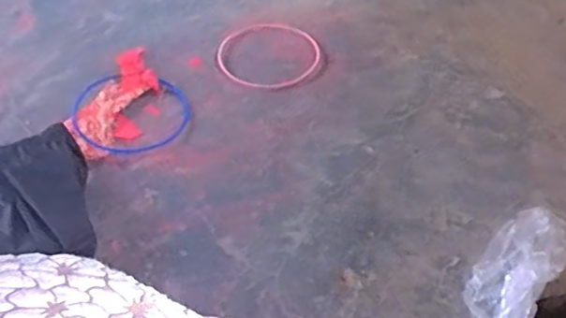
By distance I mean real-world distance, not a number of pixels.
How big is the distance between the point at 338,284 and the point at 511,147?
497 mm

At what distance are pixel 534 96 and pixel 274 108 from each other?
0.586 metres

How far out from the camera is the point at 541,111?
1274 mm

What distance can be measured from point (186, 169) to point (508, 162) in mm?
658

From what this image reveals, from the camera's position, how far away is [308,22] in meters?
1.555

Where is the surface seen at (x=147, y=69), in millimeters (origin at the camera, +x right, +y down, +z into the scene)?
(-317, -209, 1367)

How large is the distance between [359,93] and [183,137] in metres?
0.416

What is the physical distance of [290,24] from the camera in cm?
151.5

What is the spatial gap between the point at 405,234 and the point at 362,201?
0.350 ft

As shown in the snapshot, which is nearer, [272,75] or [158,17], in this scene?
[272,75]

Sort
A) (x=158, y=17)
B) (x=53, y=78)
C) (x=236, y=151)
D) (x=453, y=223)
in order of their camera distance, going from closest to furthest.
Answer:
(x=453, y=223) → (x=236, y=151) → (x=53, y=78) → (x=158, y=17)

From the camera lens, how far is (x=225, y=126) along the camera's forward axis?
1274 millimetres

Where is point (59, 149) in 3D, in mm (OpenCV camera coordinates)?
(-448, -20, 1170)

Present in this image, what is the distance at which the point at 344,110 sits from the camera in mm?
1304

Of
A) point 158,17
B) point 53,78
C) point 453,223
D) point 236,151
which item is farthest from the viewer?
point 158,17

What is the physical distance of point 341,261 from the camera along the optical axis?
3.442 ft

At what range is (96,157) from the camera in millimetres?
1197

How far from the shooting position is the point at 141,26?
5.042ft

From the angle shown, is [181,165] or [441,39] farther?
[441,39]

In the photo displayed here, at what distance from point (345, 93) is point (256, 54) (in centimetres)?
24.3

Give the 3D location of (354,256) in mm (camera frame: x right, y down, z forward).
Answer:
(130, 177, 1057)

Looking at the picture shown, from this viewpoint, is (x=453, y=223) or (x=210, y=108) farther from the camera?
(x=210, y=108)

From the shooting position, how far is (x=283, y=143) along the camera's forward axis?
4.076 ft
